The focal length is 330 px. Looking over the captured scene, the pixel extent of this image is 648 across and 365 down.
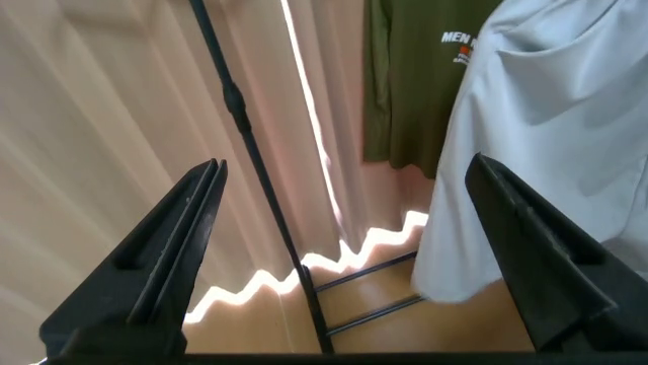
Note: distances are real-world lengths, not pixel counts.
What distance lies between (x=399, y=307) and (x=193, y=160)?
781mm

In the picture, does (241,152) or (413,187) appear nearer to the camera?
(241,152)

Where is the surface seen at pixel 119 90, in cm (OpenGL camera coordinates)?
(-41.0, 18.8, -67.2)

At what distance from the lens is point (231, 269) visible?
113.9 centimetres

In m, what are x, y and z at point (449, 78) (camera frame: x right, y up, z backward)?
(0.270, 0.221, -0.701)

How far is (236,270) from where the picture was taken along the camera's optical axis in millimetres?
1162

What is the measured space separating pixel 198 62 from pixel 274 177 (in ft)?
1.312

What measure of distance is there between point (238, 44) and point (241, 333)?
920mm

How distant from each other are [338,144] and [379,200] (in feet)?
1.052

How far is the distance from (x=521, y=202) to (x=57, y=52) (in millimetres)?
799

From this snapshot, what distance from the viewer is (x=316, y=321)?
1084mm

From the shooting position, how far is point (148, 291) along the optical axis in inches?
3.62

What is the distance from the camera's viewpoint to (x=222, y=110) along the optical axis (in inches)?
30.38

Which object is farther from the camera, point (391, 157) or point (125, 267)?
point (391, 157)

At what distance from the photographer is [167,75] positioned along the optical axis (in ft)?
2.412

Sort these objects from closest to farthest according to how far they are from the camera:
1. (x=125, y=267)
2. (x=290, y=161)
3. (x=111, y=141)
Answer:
(x=125, y=267), (x=111, y=141), (x=290, y=161)

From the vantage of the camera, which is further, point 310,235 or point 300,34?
point 310,235

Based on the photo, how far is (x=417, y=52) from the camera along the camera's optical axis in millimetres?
700

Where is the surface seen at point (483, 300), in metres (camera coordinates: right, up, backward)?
(0.516, -0.375, -1.053)

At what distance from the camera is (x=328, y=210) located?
108.0 cm

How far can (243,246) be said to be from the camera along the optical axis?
1152 mm

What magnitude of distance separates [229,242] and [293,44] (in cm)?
66.3

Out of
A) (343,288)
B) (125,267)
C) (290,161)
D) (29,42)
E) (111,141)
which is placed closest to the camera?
(125,267)
